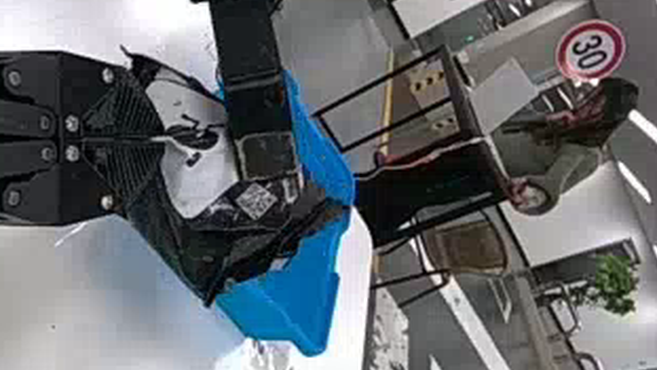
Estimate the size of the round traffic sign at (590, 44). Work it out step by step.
True size ≈ 41.0 cm
Edge pixels: (590, 22), (590, 79)
Apparent size = 79 − 22 = 57 px
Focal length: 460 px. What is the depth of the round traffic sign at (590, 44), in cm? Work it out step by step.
Depth = focal length × true size / apparent size = 460 × 41.0 / 57 = 330.9 cm
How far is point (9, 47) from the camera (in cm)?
35.4
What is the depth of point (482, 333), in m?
4.294
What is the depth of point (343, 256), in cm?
72.1
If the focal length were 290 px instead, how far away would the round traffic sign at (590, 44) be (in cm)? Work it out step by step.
Depth = focal length × true size / apparent size = 290 × 41.0 / 57 = 208.6 cm
